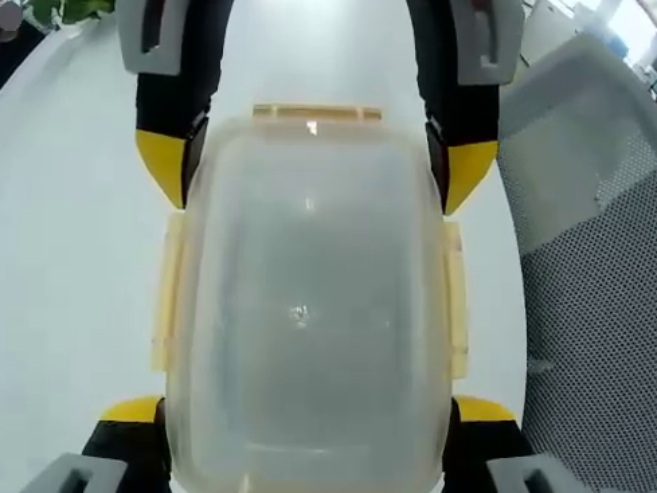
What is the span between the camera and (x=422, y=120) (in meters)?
0.224

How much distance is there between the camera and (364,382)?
151 millimetres

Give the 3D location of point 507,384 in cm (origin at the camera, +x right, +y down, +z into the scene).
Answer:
(12.9, 9.5, 15.5)

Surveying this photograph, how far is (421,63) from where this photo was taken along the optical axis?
0.269 ft

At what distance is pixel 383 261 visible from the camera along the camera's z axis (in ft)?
0.557

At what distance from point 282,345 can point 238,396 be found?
0.040 meters

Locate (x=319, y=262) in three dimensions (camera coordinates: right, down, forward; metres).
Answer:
(-0.006, 0.009, 0.167)

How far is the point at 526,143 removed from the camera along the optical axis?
0.216 m

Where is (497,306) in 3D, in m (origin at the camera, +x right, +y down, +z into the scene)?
(0.121, 0.041, 0.174)

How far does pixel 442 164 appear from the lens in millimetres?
99

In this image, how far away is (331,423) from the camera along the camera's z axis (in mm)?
143

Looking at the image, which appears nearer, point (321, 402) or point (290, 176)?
point (321, 402)

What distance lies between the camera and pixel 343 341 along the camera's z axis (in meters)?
0.158

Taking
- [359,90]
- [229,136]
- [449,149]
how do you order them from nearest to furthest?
[449,149] → [229,136] → [359,90]

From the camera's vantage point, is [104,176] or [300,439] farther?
[104,176]

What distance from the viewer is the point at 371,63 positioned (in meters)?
0.248

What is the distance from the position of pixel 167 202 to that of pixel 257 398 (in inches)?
5.88

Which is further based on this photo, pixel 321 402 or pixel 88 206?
pixel 88 206

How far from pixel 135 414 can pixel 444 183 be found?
14.3 centimetres

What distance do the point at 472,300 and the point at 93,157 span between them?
0.352 metres

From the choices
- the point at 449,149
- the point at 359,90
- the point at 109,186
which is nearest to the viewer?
the point at 449,149

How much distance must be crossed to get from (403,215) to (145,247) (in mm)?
177

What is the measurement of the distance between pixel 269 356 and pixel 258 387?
2.0 cm
